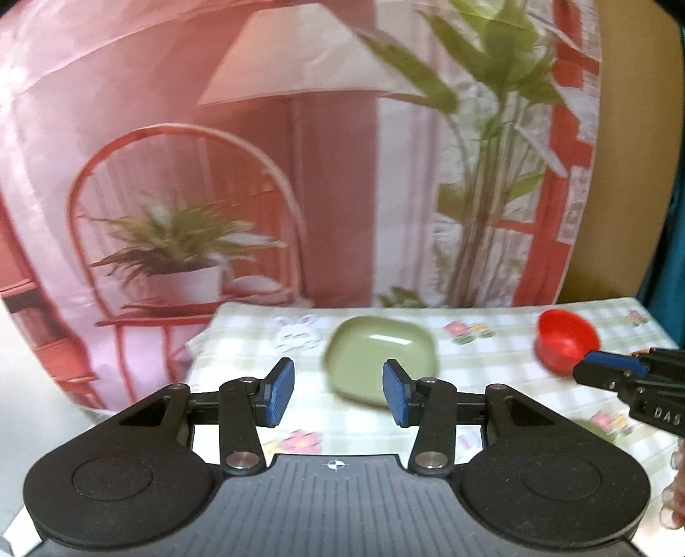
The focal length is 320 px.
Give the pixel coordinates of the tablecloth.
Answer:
[492, 377]

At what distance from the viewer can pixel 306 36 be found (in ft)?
0.942

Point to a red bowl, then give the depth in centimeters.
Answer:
[565,343], 40.0 centimeters

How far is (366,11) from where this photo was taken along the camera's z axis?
272 millimetres

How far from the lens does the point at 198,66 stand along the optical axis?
0.288m

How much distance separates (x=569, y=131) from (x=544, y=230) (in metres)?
0.175

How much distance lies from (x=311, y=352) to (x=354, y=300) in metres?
0.149

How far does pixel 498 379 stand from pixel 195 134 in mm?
496

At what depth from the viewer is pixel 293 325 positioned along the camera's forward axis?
47.5 cm

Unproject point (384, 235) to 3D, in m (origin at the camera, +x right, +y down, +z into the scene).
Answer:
(0.064, -0.068, 0.469)

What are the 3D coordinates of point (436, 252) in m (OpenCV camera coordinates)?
(0.150, -0.047, 0.489)

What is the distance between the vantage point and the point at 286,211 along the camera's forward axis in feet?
1.407

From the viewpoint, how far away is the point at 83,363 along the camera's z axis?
1.655 ft

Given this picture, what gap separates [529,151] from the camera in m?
0.380

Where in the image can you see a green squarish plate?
(381,358)

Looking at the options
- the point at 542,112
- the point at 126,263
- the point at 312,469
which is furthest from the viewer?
the point at 126,263

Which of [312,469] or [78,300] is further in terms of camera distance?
[78,300]

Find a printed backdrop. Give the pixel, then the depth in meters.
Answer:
(257, 172), 0.387 meters

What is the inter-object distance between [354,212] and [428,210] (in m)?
0.107

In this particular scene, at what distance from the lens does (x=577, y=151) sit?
0.369 meters

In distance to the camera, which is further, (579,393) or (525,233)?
(525,233)
